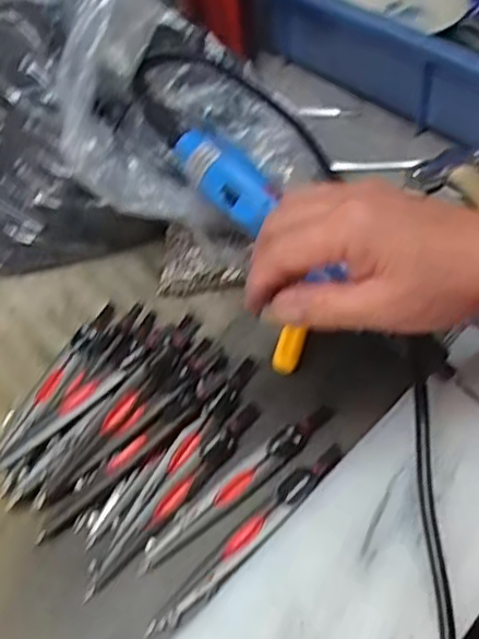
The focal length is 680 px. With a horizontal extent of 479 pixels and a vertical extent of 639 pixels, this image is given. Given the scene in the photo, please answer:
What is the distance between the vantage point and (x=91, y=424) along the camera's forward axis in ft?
1.216

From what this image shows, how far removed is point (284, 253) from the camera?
0.970ft

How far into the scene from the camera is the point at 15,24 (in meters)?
0.448

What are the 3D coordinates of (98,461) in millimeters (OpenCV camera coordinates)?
(-77, 78, 370)

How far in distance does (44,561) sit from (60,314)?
6.64 inches

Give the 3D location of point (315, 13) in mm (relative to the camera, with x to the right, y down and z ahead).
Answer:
(60, -241, 547)

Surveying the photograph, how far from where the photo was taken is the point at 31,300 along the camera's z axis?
464 mm

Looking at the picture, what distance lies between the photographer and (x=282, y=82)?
2.090ft

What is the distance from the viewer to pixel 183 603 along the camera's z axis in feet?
1.067

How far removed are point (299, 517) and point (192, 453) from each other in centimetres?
6.9

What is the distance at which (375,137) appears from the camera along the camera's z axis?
556mm

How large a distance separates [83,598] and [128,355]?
0.132 m

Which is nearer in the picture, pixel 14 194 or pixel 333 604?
pixel 333 604

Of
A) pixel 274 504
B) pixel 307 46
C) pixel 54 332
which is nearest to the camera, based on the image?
pixel 274 504

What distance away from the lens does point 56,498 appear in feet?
1.213

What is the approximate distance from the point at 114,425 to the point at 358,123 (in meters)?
0.331

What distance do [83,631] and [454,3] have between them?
62.0cm

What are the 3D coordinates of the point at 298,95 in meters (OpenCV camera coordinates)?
(0.054, -0.205, 0.633)

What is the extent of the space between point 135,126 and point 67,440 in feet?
0.658

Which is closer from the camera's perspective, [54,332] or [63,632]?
[63,632]

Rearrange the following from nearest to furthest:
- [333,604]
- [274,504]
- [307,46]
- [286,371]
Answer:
[333,604] < [274,504] < [286,371] < [307,46]

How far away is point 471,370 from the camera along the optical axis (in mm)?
382

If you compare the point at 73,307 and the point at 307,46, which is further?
the point at 307,46
